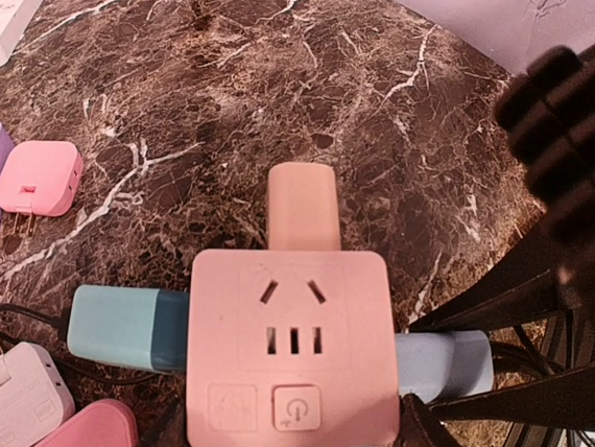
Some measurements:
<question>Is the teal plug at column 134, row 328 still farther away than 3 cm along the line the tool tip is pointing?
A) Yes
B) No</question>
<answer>B) No</answer>
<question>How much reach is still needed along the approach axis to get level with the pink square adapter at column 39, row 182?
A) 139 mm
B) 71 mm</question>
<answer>A) 139 mm</answer>
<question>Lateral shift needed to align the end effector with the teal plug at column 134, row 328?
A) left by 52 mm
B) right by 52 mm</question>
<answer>A) left by 52 mm</answer>
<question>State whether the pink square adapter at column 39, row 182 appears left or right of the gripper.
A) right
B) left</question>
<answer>B) left</answer>
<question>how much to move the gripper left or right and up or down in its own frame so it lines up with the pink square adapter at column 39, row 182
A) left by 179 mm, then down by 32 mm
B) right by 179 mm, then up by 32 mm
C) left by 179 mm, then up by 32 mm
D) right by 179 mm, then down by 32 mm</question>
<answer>C) left by 179 mm, then up by 32 mm</answer>
